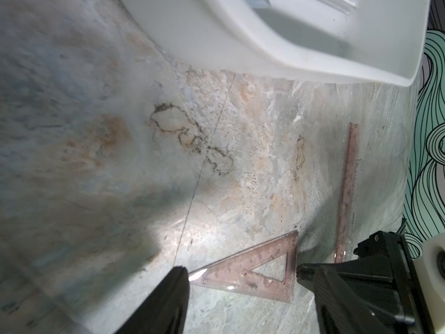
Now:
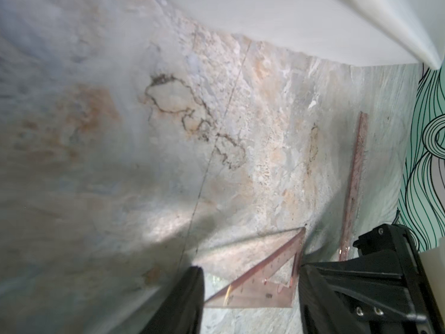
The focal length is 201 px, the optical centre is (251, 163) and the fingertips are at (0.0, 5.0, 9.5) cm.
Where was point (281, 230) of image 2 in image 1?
[270, 230]
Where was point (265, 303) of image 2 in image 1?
[256, 295]
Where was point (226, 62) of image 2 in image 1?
[215, 90]
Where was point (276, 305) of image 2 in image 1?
[267, 299]
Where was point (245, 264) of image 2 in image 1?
[234, 257]
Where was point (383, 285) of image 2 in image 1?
[373, 287]
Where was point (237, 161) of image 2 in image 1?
[226, 169]
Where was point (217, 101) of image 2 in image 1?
[208, 120]
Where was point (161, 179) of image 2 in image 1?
[162, 183]
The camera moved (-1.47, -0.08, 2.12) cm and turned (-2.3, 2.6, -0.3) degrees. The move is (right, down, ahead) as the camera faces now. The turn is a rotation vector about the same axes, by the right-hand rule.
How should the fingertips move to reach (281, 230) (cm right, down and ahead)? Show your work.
Match in image 1: (270, 230)
Lens distortion: small
With the camera's turn undone = (270, 230) rotated by (2.3, -2.6, 0.3) degrees = (260, 221)
Disparity in x = 260 - 281 = -21 px
Pixels from centre = 260 - 251 = 9 px
Depth = (focal length * move right - pixels from centre * move ahead) / disparity = (201 * (-1.47) - 9 * 2.12) / (-21) = (-295.47 - 19.08) / (-21) = -314.55 / (-21) = 15.0 cm
Right of the camera ~ 2.2 cm
Down from the camera ~ 4.7 cm
From the fingertips = (right, down, depth) - fingertips = (2.2, 4.7, 15.0) - (0.0, 5.0, 9.5) = (2.2, -0.3, 5.5) cm
Between the fingers? no
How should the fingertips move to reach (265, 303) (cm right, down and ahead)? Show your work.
Match in image 1: (256, 295)
Lens distortion: small
With the camera's turn undone = (256, 295) rotated by (2.3, -2.6, 0.3) degrees = (246, 284)
Disparity in x = 246 - 265 = -19 px
Pixels from centre = 246 - 251 = -5 px
Depth = (focal length * move right - pixels from centre * move ahead) / disparity = (201 * (-1.47) - (-5) * 2.12) / (-19) = (-295.47 - (-10.6)) / (-19) = -284.87 / (-19) = 15.0 cm
Right of the camera ~ 1.1 cm
Down from the camera ~ 9.8 cm
From the fingertips = (right, down, depth) - fingertips = (1.1, 9.8, 15.0) - (0.0, 5.0, 9.5) = (1.1, 4.8, 5.5) cm
Between the fingers? no
